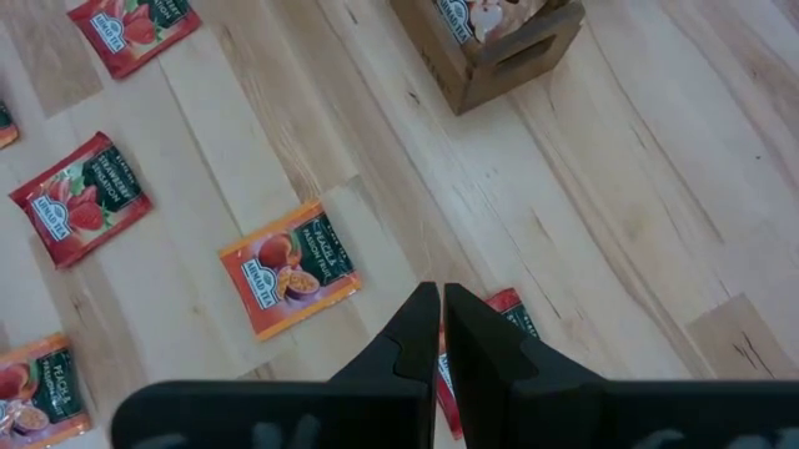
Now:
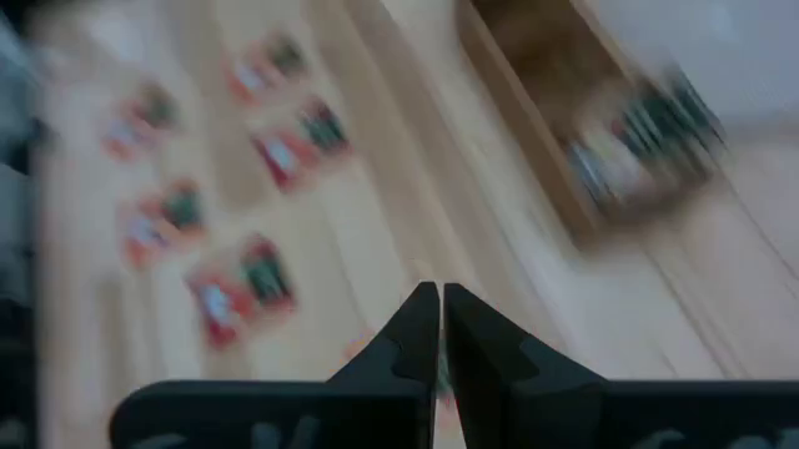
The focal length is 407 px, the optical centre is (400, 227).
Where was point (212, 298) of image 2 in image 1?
[47, 212]
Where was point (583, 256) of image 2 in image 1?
[460, 123]
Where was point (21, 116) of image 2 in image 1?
out of view
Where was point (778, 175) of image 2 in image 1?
[638, 28]
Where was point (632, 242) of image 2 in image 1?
[506, 105]
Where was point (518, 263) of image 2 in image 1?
[395, 137]
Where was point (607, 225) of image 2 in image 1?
[476, 81]
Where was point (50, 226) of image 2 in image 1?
out of view
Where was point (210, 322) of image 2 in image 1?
[48, 239]
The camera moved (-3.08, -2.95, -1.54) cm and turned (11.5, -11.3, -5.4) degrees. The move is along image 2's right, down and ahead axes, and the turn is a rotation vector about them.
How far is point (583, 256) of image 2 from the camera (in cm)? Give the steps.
In image 1: (460, 123)
Lens distortion: small
With the camera's turn undone = (460, 123) rotated by (-11.5, 11.3, 5.4) degrees = (549, 214)
Disparity in y = 214 - 256 = -42 px
Pixels from centre = 214 - 227 = -13 px
Depth = (focal length × move down - pixels from centre × move ahead) / disparity = (407 × (-2.95) - (-13) × (-1.54)) / (-42) = (-1200.65 - 20.02) / (-42) = -1220.67 / (-42) = 29.1 cm
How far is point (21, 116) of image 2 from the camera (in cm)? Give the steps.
In image 1: out of view, so can't triangulate
Depth ≈ 45.9 cm
